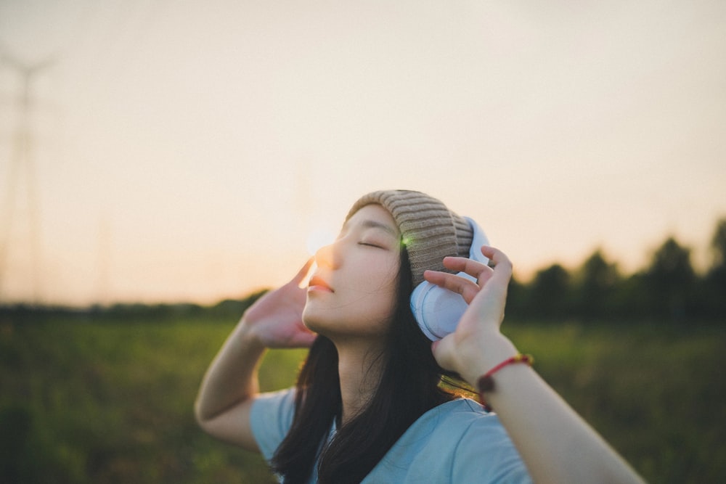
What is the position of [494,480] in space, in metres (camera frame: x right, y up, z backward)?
(0.36, -0.65, -1.28)

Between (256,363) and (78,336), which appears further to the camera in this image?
(78,336)

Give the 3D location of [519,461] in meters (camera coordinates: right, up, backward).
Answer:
(0.44, -0.62, -1.33)

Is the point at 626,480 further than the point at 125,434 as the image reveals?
No

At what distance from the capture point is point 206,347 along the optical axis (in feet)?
35.6

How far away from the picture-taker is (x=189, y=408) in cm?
664

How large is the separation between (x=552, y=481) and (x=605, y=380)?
8.44m

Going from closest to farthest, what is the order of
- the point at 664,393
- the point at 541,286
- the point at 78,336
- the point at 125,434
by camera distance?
the point at 125,434 < the point at 664,393 < the point at 78,336 < the point at 541,286

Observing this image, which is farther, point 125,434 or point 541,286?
point 541,286

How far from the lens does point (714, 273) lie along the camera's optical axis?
105 ft

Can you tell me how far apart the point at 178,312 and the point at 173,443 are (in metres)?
15.7

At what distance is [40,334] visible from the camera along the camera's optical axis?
10.2m

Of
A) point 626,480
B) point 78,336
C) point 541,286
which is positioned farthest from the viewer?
point 541,286

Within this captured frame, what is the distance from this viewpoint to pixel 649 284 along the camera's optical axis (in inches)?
1277

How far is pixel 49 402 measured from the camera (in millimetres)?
6480

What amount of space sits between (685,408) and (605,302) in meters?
30.8

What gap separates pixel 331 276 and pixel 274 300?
73cm

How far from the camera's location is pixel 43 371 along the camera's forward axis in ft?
25.8

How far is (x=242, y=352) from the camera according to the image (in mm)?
2480

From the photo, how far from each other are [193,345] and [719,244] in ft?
119

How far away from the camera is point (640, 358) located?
34.8 ft

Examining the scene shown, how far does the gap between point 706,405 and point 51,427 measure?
372 inches

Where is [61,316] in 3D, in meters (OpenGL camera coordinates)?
(-9.45, -2.32, -14.67)
